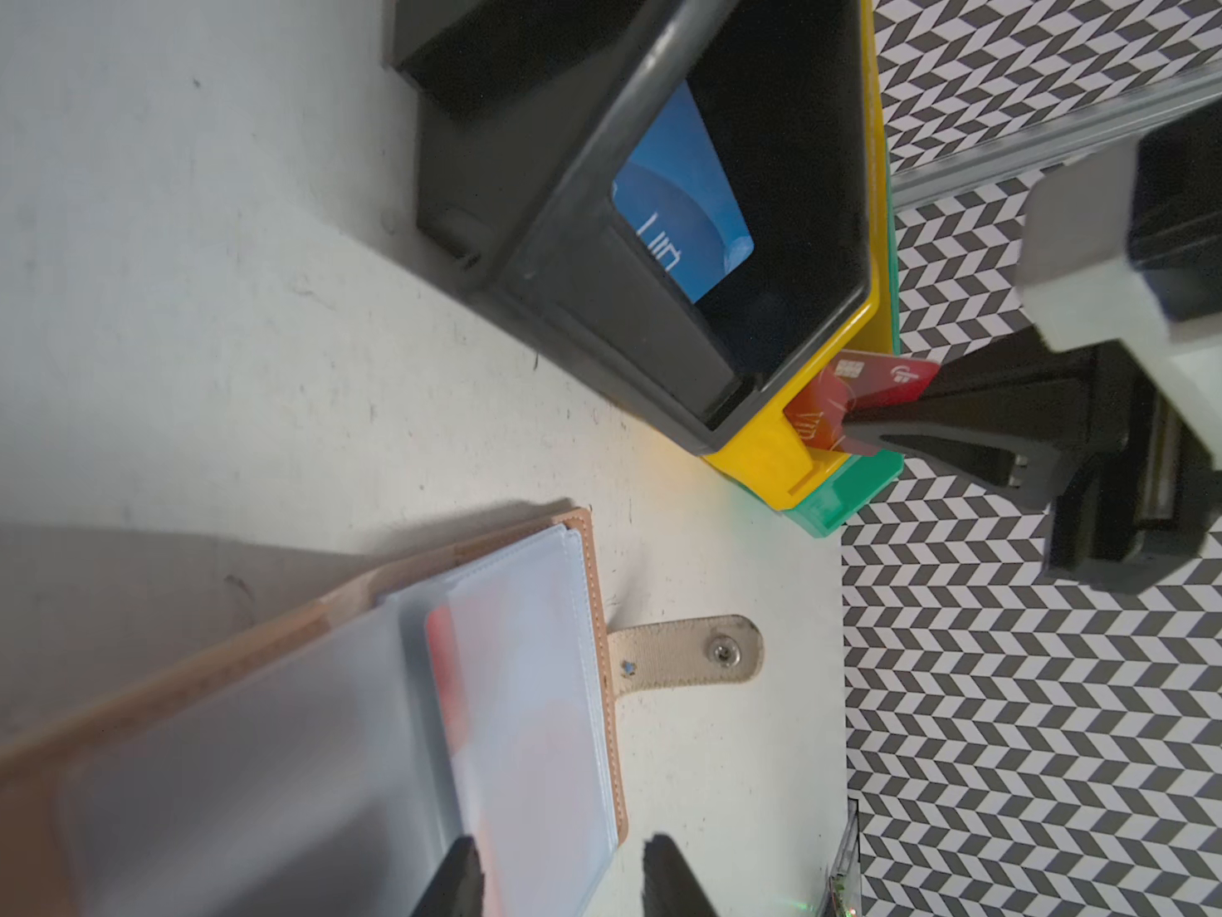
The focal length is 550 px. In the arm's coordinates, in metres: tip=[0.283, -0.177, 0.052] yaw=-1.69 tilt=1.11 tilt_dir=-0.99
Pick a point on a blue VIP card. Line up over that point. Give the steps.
Blue VIP card: at (677, 205)
Going straight down, the gripper lands at: (409, 814)
Gap right in the picture ≈ 0.040 m
Gap up in the picture ≈ 0.133 m
Picture right, in the arm's axes = (cos(yaw), sin(yaw)) = (cos(-1.69), sin(-1.69)) = (-0.119, -0.993)
Picture up, in the arm's axes = (-sin(yaw), cos(yaw)) = (0.993, -0.119)
Move = gap right × picture right + gap up × picture up = 0.040 × (-0.119, -0.993) + 0.133 × (0.993, -0.119) = (0.127, -0.056) m
Target = tip + move = (0.283, -0.177) + (0.127, -0.056) = (0.410, -0.233) m
Length of the move = √(0.127² + (-0.056)²) = 0.139 m
Lined up already (within 0.02 m)? 0.139 ≥ 0.02, so no
